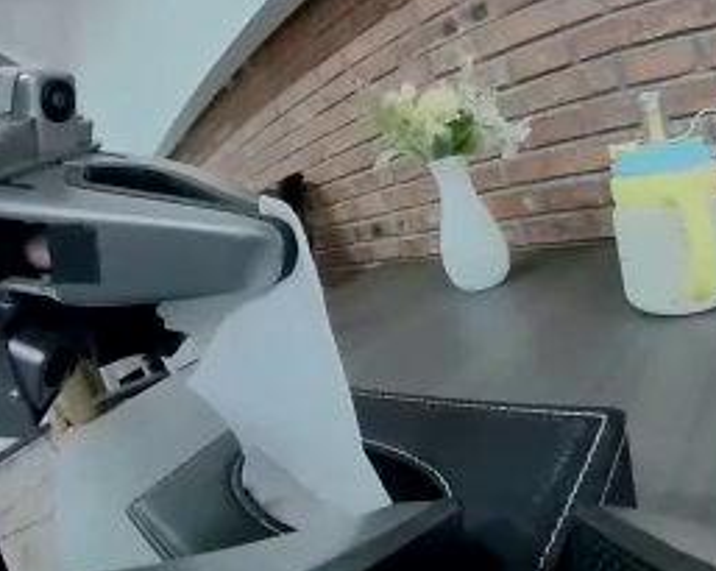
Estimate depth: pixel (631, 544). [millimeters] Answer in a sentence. From where the picture was taken, pixel (631, 544) is about 67mm away.
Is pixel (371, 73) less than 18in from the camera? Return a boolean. False
